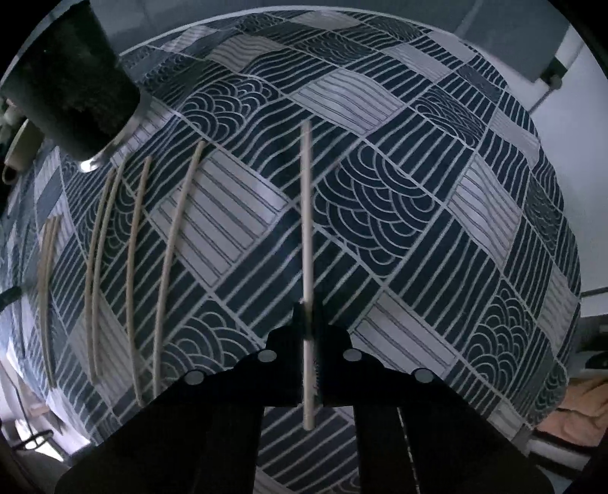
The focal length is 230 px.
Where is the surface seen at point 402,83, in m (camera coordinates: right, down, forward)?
(0.100, -0.170, 0.173)

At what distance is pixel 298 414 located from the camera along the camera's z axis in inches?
4.54

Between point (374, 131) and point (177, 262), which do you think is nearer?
point (177, 262)

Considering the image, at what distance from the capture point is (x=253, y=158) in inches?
5.92

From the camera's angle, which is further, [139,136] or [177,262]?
[139,136]

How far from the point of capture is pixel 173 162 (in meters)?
0.15

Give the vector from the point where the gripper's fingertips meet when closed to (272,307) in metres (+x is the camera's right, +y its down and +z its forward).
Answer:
(-0.019, -0.005, 0.000)

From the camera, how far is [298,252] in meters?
0.14

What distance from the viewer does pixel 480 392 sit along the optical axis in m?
0.11

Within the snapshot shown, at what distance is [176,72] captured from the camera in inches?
7.20

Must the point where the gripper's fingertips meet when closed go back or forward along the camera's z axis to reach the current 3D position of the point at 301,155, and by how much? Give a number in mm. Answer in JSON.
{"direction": "forward", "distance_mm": 21}

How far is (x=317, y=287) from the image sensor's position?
5.20 inches

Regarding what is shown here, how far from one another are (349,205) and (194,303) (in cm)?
11.3

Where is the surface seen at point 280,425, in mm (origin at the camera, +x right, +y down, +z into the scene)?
(-14, 105, 113)

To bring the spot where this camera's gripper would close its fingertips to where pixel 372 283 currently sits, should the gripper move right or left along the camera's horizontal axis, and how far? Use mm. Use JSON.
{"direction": "right", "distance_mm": 40}

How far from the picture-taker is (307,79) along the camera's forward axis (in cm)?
17.1

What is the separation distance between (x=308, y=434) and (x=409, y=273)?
0.12 metres

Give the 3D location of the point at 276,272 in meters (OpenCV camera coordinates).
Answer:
(-0.015, 0.011, 0.134)

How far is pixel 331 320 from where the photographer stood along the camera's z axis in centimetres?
12.8

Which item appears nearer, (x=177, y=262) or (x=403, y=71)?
(x=177, y=262)

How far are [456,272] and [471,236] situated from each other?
3.3cm

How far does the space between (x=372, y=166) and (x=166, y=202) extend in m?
0.15

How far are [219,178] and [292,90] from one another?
10.3 cm

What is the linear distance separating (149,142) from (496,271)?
1.007 ft

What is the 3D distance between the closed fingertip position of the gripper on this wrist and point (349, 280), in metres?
0.03
